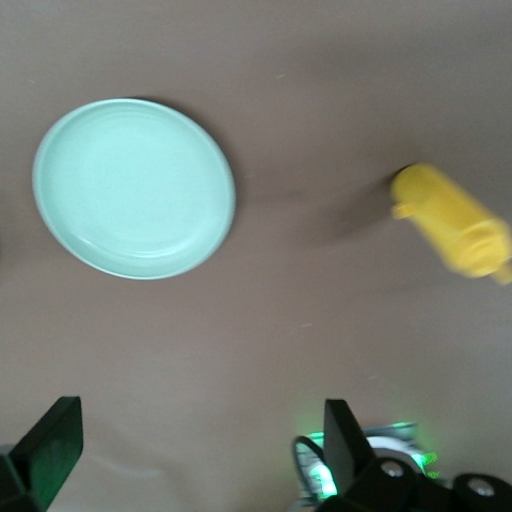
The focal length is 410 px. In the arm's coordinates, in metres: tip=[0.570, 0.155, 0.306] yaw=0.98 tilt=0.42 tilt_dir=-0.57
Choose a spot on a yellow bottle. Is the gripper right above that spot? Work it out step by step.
Yellow bottle: at (454, 234)
Going straight down, the gripper lands at: (217, 170)
Gap right in the image ≈ 0.194 m
Gap up in the image ≈ -0.019 m
Image right, in the arm's axes = (cos(yaw), sin(yaw)) = (cos(0.98), sin(0.98)) = (0.557, 0.830)
Image up, in the arm's axes = (-sin(yaw), cos(yaw)) = (-0.830, 0.557)
Move = gap right × image right + gap up × image up = 0.194 × (0.557, 0.830) + (-0.019) × (-0.830, 0.557) = (0.124, 0.150) m
Target = tip + move = (0.570, 0.155) + (0.124, 0.150) = (0.694, 0.305) m
Length of the move = √(0.124² + 0.150²) = 0.195 m
Lined up (within 0.02 m)? 0.195 ≥ 0.02, so no
